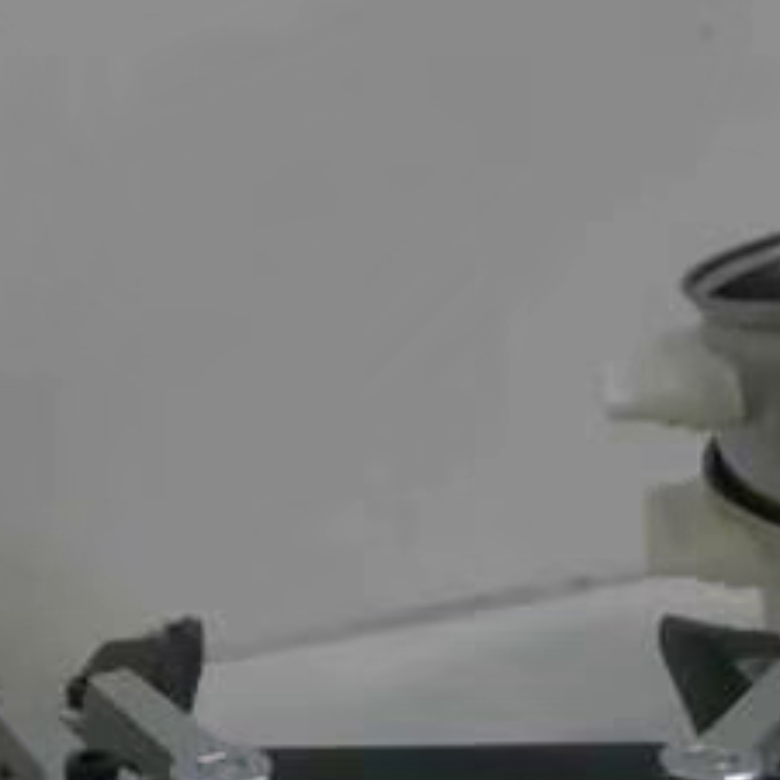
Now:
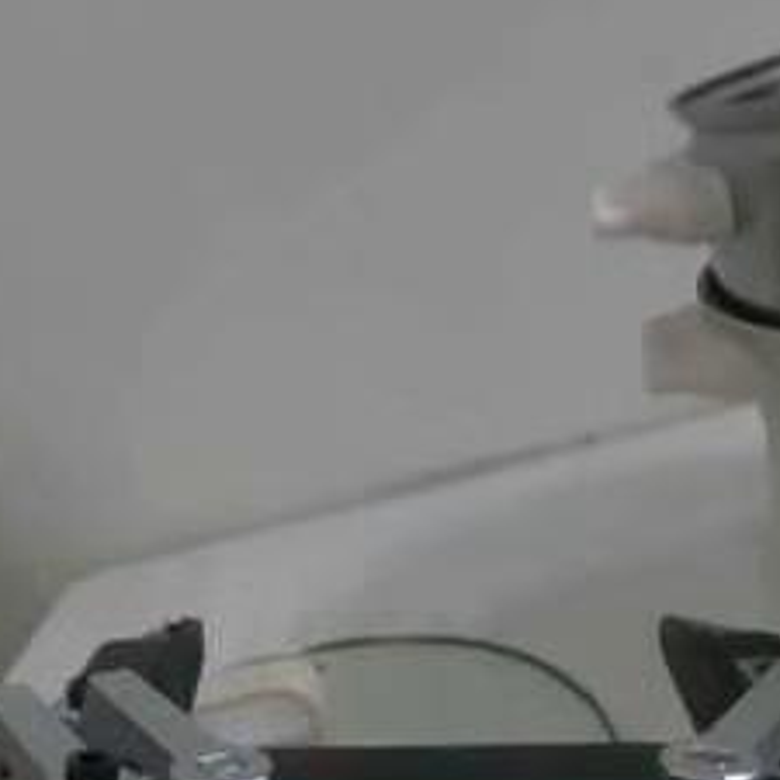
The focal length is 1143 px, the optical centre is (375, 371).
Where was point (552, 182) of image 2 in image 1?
[557, 326]
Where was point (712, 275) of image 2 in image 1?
[717, 453]
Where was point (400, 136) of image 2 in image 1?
[409, 273]
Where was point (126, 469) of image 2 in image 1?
[112, 586]
